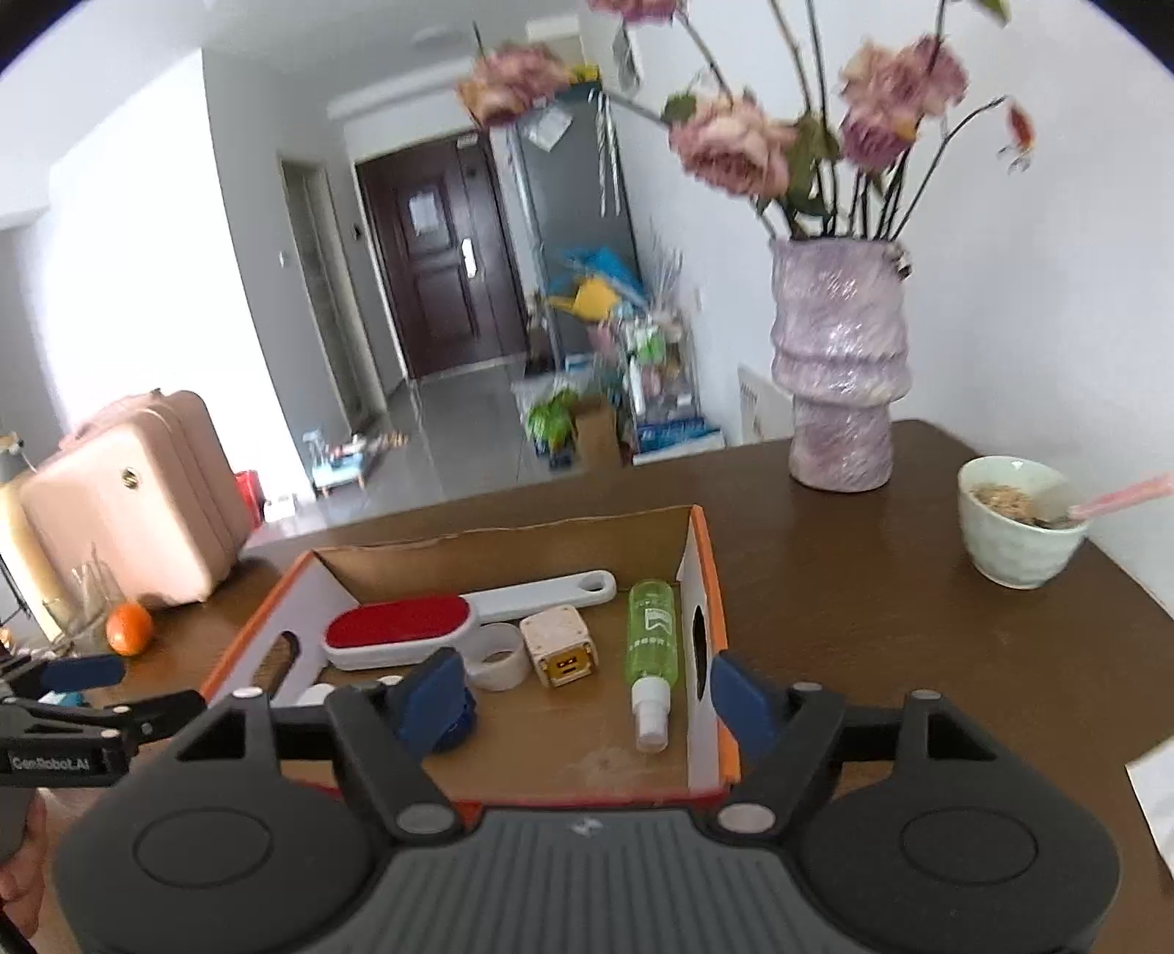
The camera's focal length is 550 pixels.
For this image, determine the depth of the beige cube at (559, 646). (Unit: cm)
Around 34.0 cm.
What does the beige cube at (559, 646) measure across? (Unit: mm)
Around 41 mm.
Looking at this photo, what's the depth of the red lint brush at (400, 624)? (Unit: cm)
Around 39.4 cm.
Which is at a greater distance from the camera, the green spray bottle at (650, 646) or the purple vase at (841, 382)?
The purple vase.
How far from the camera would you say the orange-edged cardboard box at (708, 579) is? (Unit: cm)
Around 31.3 cm.
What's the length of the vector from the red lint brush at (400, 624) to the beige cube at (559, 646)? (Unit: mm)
Around 136 mm.
